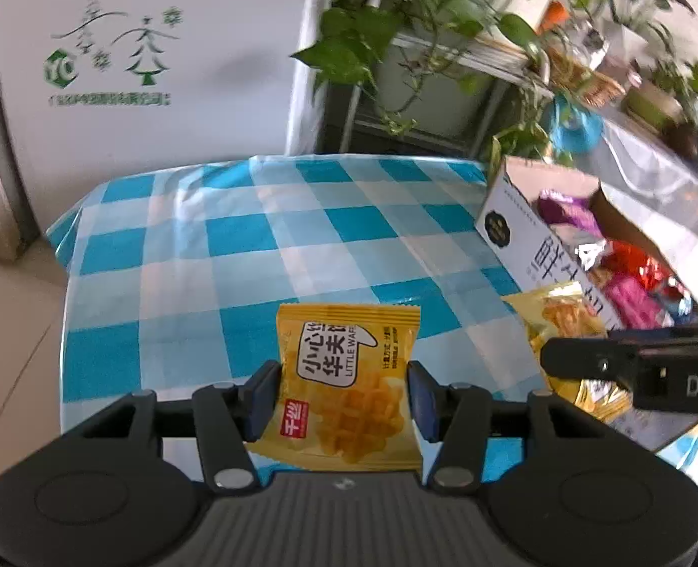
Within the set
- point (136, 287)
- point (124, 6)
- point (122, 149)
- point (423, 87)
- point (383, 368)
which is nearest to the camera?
point (383, 368)

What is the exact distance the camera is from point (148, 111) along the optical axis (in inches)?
15.07

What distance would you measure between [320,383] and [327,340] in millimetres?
19

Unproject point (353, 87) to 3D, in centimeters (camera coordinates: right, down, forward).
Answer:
(0.9, -34.2, 59.0)

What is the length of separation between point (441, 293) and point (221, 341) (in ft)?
0.566

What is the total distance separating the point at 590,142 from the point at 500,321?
40.3 cm

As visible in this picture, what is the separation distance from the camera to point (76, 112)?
37.9cm

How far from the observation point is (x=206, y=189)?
350 millimetres

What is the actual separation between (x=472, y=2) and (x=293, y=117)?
233mm

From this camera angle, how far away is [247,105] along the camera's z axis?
378 mm

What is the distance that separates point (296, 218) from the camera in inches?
13.29

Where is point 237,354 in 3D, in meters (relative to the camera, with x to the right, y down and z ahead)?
(-0.069, 0.044, 0.222)

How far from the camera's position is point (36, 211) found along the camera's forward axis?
526 millimetres

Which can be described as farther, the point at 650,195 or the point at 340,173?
the point at 650,195

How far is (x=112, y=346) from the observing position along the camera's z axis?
0.672 feet

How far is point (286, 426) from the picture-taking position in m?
0.133

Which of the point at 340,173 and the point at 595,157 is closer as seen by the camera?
the point at 340,173

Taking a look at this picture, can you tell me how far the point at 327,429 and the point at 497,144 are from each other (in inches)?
16.01

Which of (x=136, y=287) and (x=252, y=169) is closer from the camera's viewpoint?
(x=136, y=287)

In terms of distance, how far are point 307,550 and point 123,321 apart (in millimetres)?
230

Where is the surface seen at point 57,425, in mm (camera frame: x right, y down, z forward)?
(-428, 211, 397)

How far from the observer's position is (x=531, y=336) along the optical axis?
0.167 meters

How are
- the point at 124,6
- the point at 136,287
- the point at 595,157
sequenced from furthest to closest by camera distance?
the point at 595,157, the point at 124,6, the point at 136,287
